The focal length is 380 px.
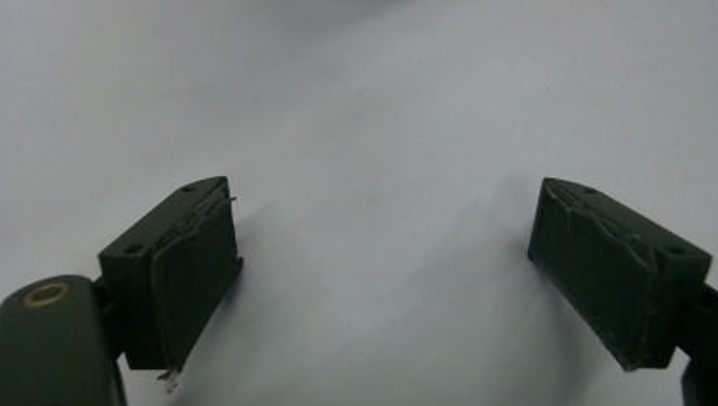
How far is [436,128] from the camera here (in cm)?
12.1

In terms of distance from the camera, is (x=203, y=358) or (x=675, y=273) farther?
(x=203, y=358)

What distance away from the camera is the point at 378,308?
9.6 cm

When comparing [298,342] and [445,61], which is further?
[445,61]

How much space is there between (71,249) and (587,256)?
0.417 ft

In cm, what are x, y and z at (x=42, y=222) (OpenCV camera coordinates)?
(-8.9, 0.5, 10.5)

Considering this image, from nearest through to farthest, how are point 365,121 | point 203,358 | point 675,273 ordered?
point 675,273, point 203,358, point 365,121

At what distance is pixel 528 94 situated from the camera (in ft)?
0.419

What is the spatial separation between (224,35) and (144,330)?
0.113 m

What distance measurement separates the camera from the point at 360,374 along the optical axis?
3.52 inches

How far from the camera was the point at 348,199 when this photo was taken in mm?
109

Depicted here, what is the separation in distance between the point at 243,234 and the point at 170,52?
0.078m

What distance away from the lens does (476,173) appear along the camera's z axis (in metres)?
0.114

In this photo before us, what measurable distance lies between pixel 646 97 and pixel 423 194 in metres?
0.089

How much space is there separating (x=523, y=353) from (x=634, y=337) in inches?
1.25

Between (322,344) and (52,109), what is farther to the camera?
(52,109)

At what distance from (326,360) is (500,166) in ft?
0.247

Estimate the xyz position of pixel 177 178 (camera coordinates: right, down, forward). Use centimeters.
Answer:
(-5.4, -0.7, 11.2)

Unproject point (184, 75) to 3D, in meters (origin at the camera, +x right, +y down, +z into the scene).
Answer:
(-0.060, -0.044, 0.129)

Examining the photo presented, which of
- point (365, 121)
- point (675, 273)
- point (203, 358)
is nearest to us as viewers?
point (675, 273)

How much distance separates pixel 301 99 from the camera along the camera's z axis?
12.5cm

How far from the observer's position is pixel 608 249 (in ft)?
0.226

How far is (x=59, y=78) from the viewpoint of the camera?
0.128m
